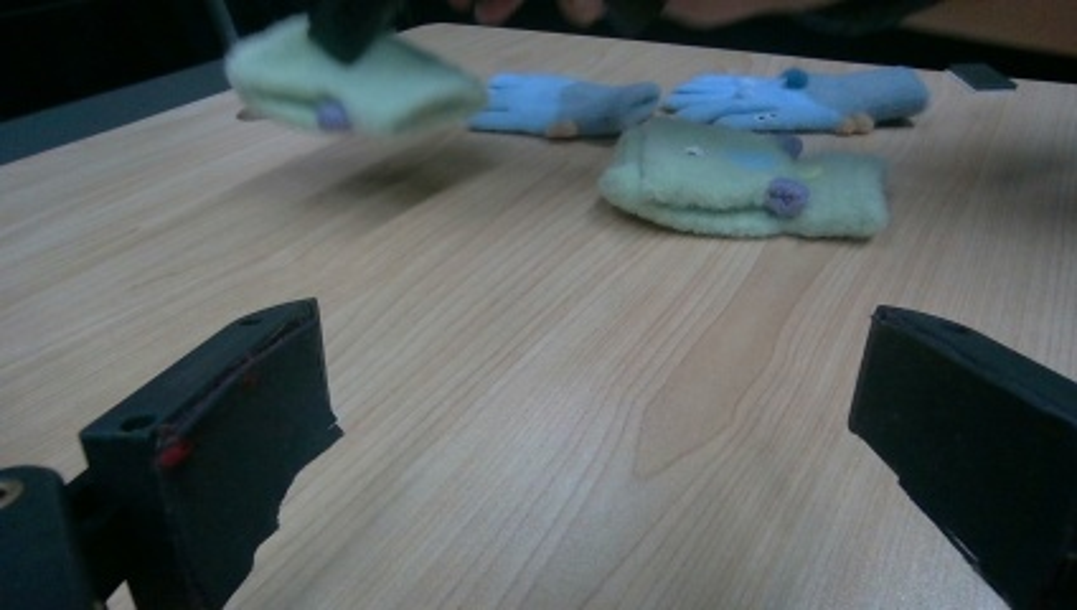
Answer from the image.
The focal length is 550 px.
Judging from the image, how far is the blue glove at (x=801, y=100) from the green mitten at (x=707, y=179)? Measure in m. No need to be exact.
My estimate is 0.13 metres.

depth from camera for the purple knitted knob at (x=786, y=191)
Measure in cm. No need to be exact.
It's roughly 22 centimetres from the lens.

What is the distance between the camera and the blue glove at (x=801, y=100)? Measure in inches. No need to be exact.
Approximately 12 inches.

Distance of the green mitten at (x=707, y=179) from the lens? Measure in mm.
The depth is 225 millimetres.

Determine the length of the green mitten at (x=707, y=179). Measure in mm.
Around 109 millimetres long.

